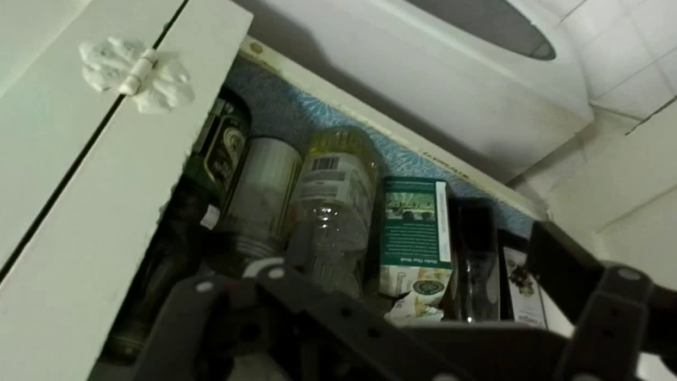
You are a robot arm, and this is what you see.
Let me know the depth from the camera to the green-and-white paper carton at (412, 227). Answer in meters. 0.406 m
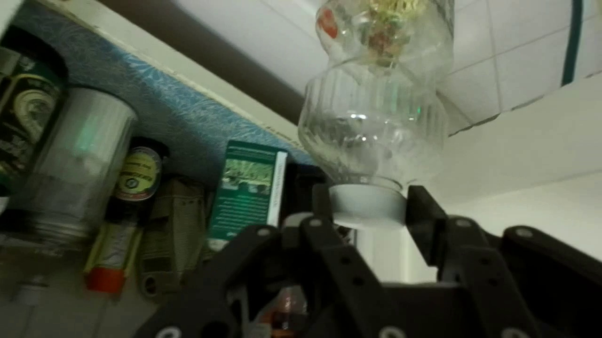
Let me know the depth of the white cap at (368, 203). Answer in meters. 0.156 m
